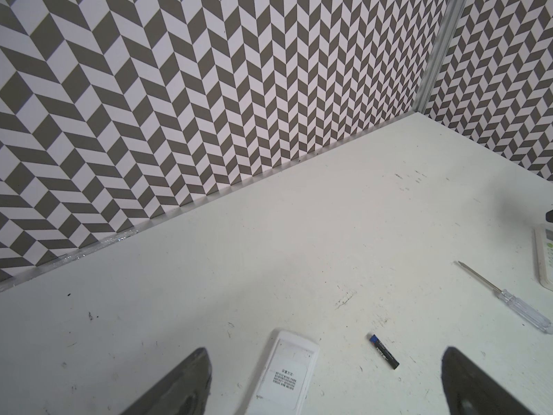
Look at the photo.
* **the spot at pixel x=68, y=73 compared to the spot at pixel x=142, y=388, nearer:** spot at pixel x=142, y=388
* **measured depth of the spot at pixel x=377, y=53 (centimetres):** 51.7
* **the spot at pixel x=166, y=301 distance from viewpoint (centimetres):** 33.6
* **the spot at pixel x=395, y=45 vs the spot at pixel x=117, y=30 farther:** spot at pixel x=395, y=45
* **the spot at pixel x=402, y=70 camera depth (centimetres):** 59.3
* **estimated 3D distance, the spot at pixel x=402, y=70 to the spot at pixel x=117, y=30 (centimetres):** 59.9
